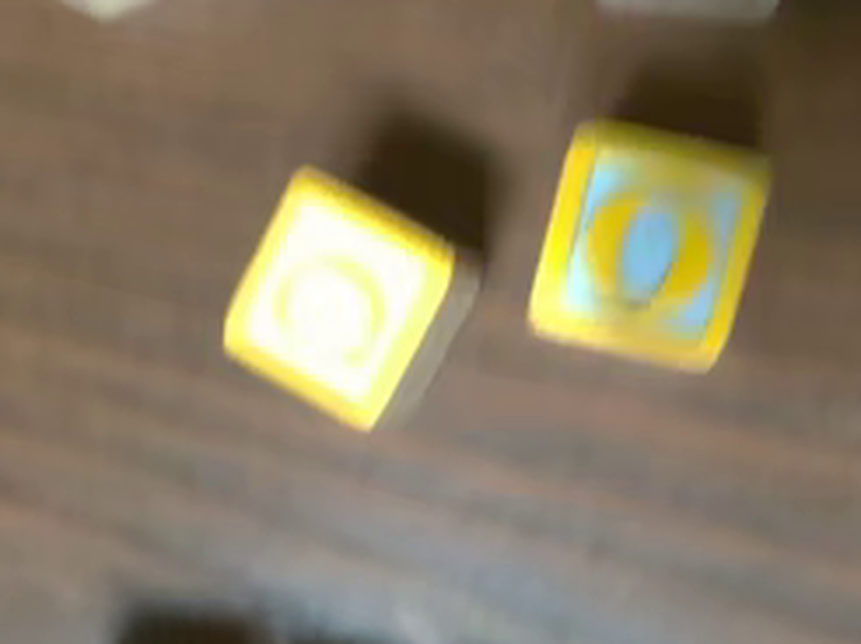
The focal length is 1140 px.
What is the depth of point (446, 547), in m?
0.21
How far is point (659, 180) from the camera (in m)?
0.17
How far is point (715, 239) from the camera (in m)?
0.17
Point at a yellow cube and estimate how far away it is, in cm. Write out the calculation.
Pixel: (663, 194)
Edges: (624, 355), (675, 137)
Span in pixels = √((675 − 624)² + (355 − 137)²) = 224 px
Real span ≈ 3.3 cm
Distance = focal length × real span ÷ span in pixels = 1140 × 3.3 ÷ 224 = 16.8 cm
